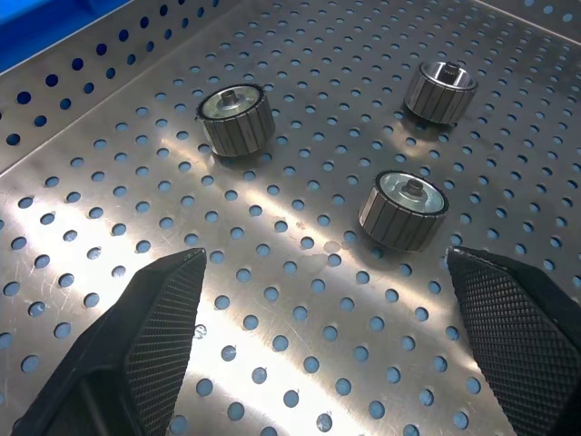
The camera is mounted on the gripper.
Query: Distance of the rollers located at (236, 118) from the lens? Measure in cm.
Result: Depth: 17.7 centimetres.
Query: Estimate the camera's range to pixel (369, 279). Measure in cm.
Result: The depth is 17.5 centimetres.
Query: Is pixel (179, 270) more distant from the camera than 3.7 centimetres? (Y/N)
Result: Y
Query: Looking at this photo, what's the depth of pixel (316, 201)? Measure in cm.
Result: Its depth is about 19.4 centimetres.
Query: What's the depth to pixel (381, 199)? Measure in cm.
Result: Around 15.7 centimetres.
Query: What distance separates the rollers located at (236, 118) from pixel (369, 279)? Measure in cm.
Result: Around 10.2 centimetres.
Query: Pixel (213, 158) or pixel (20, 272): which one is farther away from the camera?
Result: Pixel (213, 158), I'd say.
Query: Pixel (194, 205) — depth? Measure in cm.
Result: 18.6 centimetres.
